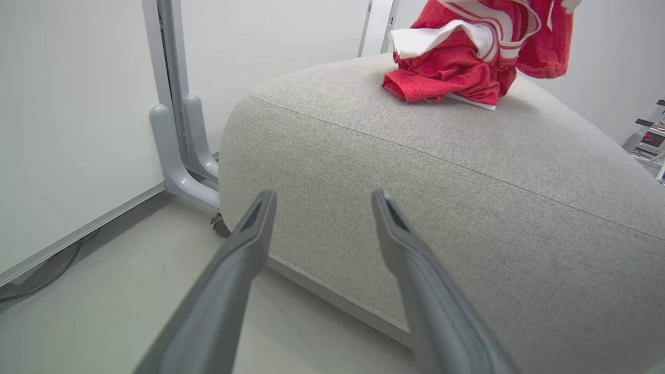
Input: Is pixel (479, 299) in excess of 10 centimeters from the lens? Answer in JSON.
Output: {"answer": true}
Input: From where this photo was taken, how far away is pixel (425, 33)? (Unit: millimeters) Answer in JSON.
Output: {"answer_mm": 294}
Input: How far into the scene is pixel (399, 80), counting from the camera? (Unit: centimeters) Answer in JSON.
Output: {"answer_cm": 29.1}
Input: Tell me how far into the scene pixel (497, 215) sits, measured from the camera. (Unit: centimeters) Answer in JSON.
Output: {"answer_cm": 21.8}
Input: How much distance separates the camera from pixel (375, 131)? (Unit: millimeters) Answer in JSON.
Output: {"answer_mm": 262}
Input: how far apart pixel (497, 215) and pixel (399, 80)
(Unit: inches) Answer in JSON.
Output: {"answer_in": 6.9}
